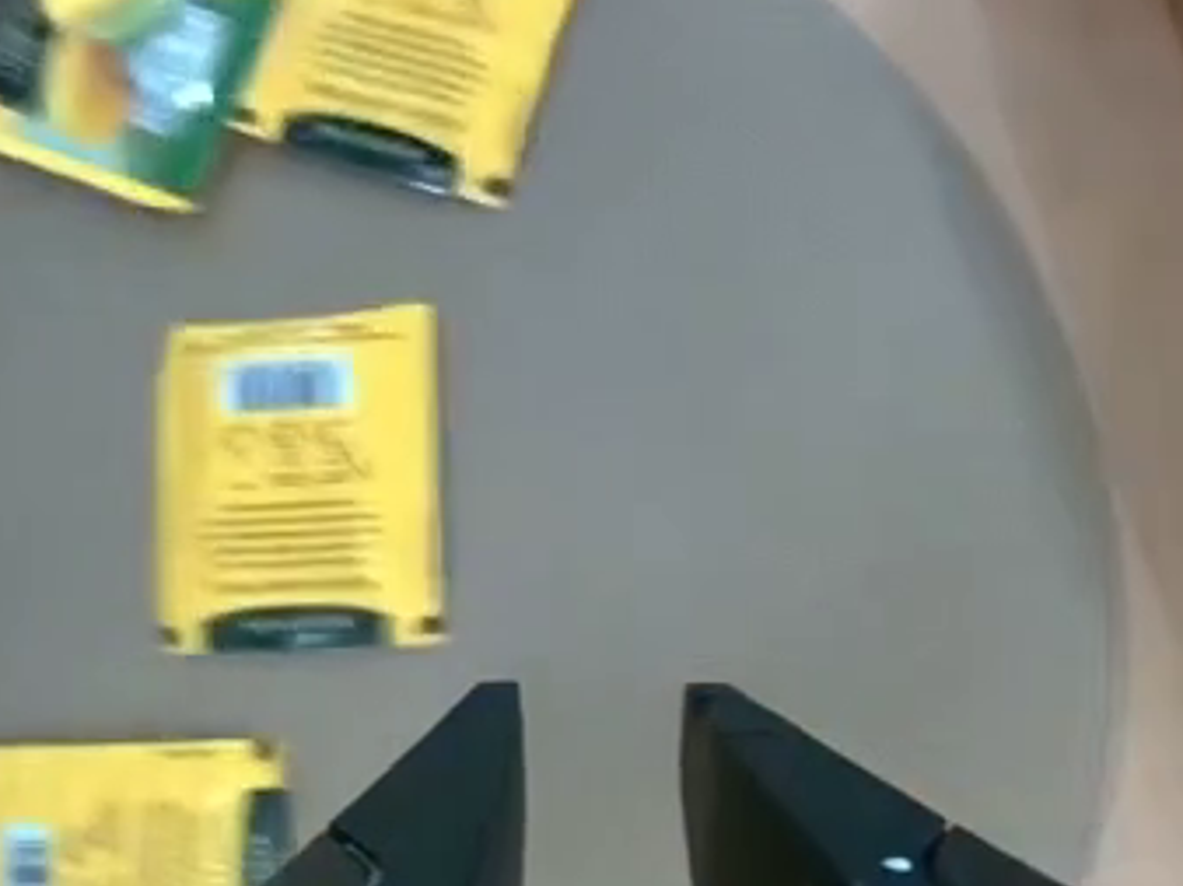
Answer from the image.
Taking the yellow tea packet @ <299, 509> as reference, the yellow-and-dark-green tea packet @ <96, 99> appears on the left side in the photo.
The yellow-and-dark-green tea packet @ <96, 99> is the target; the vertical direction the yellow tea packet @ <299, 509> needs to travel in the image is up.
